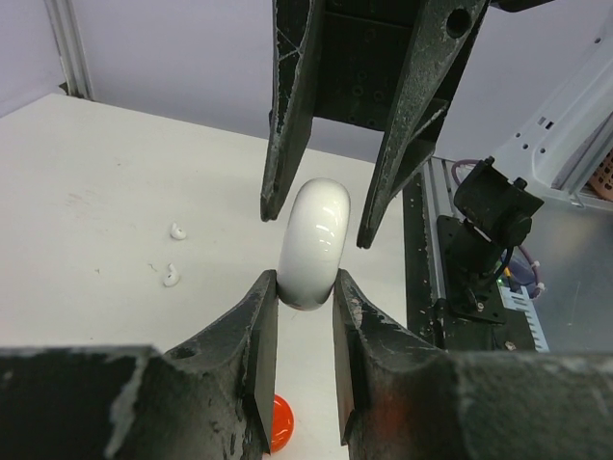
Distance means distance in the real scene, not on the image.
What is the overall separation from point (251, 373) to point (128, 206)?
50.7 centimetres

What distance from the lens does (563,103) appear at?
379 mm

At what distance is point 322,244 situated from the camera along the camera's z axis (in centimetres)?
11.7

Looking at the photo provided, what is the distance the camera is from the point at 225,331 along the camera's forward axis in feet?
0.29

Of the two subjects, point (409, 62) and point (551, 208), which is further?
point (551, 208)

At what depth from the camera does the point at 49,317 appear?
0.38 meters

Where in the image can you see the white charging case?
(314,244)

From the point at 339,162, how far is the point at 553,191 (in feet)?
1.39

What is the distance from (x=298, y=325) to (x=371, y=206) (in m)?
0.31

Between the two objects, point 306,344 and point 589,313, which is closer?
point 306,344

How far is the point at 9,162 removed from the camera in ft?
1.82

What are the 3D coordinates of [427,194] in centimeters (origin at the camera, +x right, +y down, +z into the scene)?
(21.3, -6.3, 65.8)

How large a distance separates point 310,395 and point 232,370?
325 mm

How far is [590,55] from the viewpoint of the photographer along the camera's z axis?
14.43 inches

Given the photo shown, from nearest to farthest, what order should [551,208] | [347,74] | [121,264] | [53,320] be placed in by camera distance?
[347,74]
[53,320]
[121,264]
[551,208]

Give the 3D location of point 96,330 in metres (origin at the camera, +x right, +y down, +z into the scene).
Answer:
(-0.208, 0.100, 0.373)

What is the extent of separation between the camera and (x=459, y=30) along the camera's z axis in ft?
0.41

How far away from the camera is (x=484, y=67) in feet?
2.12
